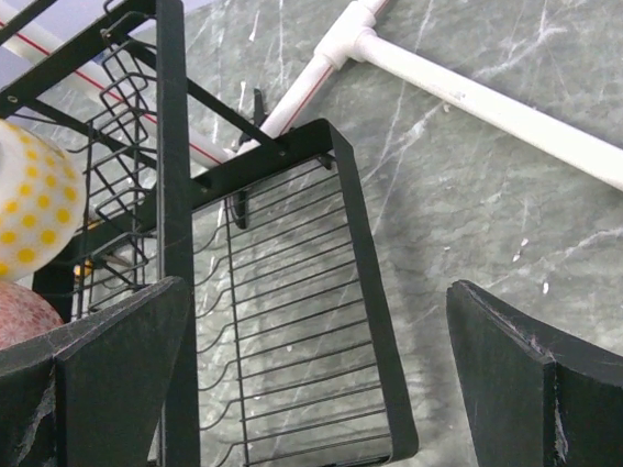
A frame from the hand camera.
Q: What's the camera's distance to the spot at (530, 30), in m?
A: 0.416
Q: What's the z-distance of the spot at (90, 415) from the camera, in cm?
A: 9.5
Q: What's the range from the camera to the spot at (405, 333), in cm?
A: 39.1
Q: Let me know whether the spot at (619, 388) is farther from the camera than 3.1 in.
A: no
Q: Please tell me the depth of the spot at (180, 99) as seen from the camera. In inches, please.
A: 9.7
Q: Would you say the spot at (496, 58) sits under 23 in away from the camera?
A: yes
